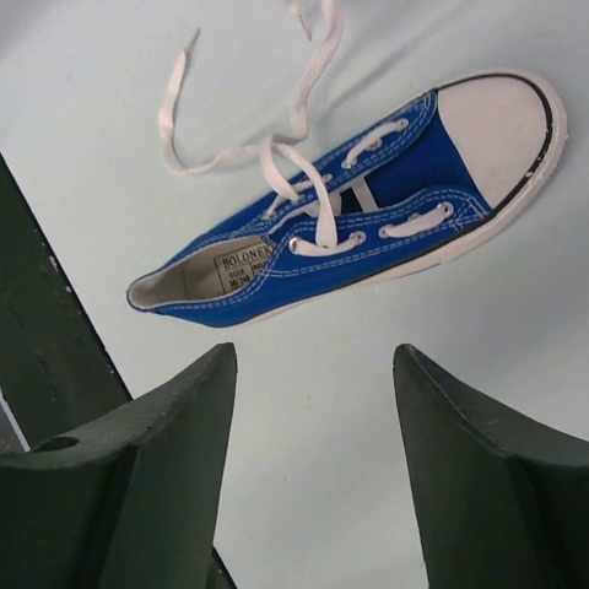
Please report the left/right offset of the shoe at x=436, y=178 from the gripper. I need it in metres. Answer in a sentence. Lining my fingers up with the shoe at x=436, y=178 takes a sideways move of 0.06 metres to the right.
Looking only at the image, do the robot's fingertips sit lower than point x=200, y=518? No.
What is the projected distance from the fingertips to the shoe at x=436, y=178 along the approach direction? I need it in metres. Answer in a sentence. To be level with the shoe at x=436, y=178, the gripper must still advance 0.13 metres.
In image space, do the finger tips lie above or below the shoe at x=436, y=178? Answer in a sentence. In the picture, the finger tips are below the shoe at x=436, y=178.
